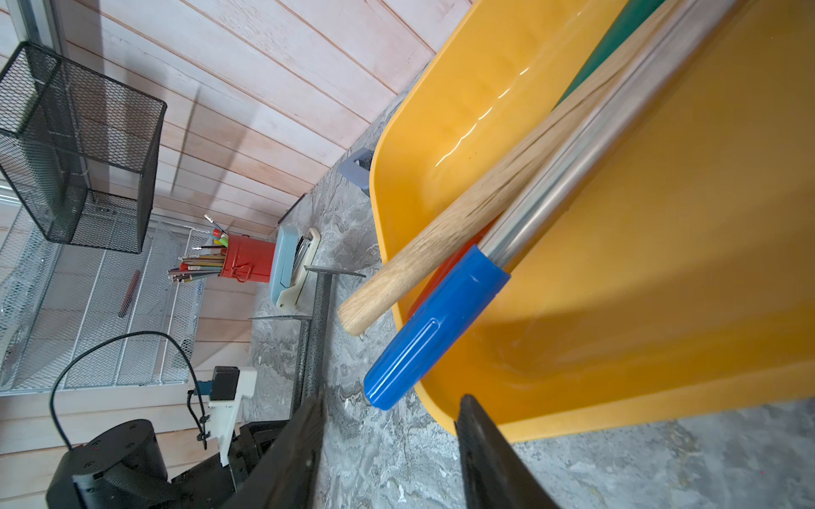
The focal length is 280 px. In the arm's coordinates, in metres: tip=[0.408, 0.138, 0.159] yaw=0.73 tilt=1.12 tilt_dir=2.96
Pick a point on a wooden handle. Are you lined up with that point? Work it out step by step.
Wooden handle: pixel (482, 202)
Where the gripper would land if lowered vertically: (570, 388)
Error right in the image: about 0.003 m
Error up in the image: about 0.092 m
Image right, in the arm's axes = (cos(yaw), sin(yaw)) = (cos(0.73), sin(0.73)) = (0.745, 0.667)
Image up, in the arm's axes = (-sin(yaw), cos(yaw)) = (-0.667, 0.745)
Move = error right * image right + error up * image up = 0.003 * (0.745, 0.667) + 0.092 * (-0.667, 0.745) = (-0.059, 0.071) m
Goal = tip + move = (0.408, 0.138) + (-0.059, 0.071) = (0.349, 0.209) m
Length of the move = sqrt((-0.059)^2 + 0.071^2) = 0.092 m
Lined up (within 0.02 m)? 0.092 >= 0.02, so no
